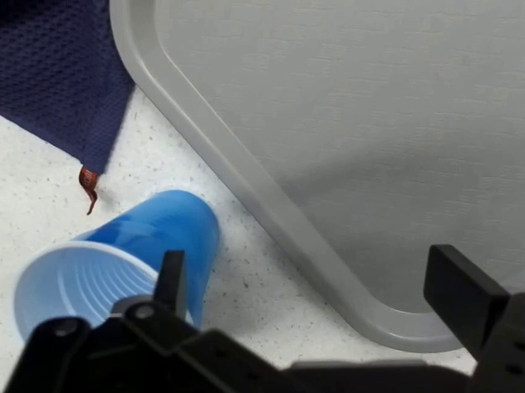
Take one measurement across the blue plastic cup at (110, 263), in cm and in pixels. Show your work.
Real size ≈ 10.4 cm
Endpoints: (23, 270), (214, 256)
Size in pixels = √((214 − 23)² + (270 − 256)²) = 192 px
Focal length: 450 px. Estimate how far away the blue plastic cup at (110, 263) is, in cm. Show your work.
Depth = focal length × real size ÷ size in pixels = 450 × 10.4 ÷ 192 = 24.4 cm
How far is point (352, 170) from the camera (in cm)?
26.4
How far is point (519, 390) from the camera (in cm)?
7.6
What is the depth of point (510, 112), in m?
0.234
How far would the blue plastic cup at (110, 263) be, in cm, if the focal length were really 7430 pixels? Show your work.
Depth = focal length × real size ÷ size in pixels = 7430 × 10.4 ÷ 192 = 402.5 cm
